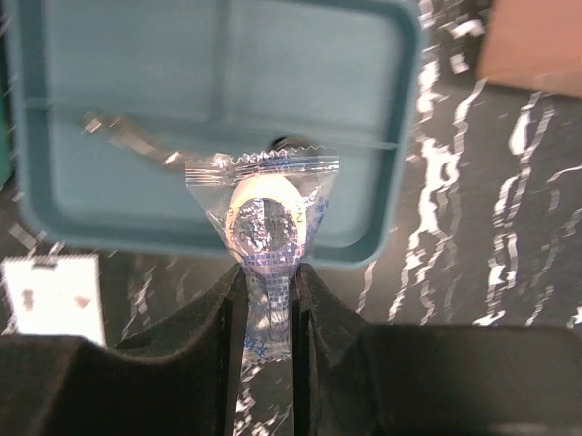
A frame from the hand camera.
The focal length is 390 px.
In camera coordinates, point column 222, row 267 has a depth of 269 mm.
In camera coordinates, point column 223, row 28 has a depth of 227 mm.
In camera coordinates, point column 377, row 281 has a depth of 281 mm.
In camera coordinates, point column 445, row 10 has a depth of 234 mm.
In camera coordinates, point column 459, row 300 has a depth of 290 mm.
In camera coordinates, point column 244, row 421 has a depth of 306 mm.
